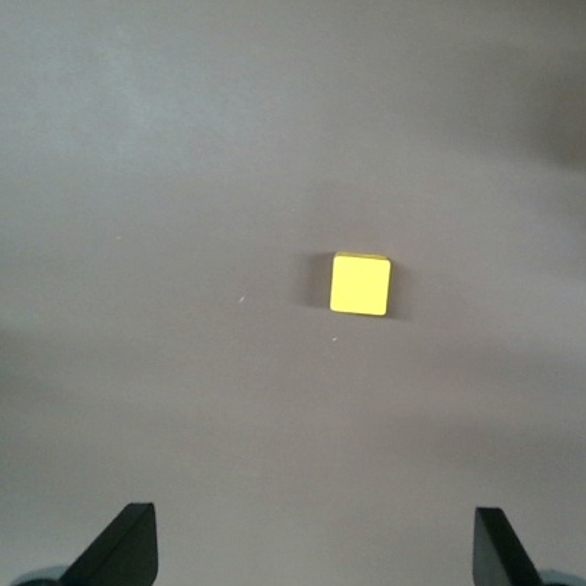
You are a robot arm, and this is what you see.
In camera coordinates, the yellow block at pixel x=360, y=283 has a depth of 48.1 cm.
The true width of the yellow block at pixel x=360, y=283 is 5.0 cm.
